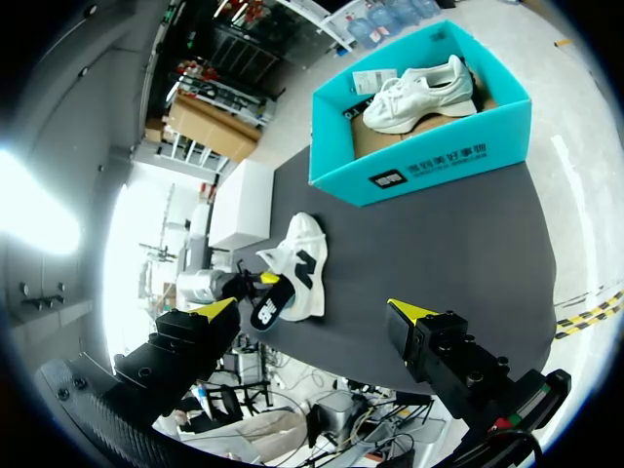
Input: Where along the depth axis is the spot at (x=264, y=64), counting from the camera, in inches? No need to be exact. Answer in a sentence.
Output: It's about 132 inches away.
Input: Does the gap between the lens and the spot at (x=148, y=265) exceed 39 inches?
Output: yes
Input: Could you estimate how far the spot at (x=430, y=295) is from the camera, in inches? No need to be exact. Tell me briefly.
Output: Roughly 12 inches.
Input: What's farther from the viewpoint: the spot at (x=341, y=279) or the spot at (x=474, y=130)? Answer in a sentence.
Output: The spot at (x=341, y=279) is further.
Input: Between the spot at (x=341, y=279) and the spot at (x=474, y=130), what's the distance, in inches? No need to be exact. Tell me briefly.
Output: 16 inches
Input: So how far away from us is the spot at (x=343, y=264) in this picture, in inches? No need to be exact. Tell me briefly.
Output: Approximately 19 inches.
Input: Given 210 inches, is the spot at (x=175, y=115) nearer the camera than that?
Output: yes
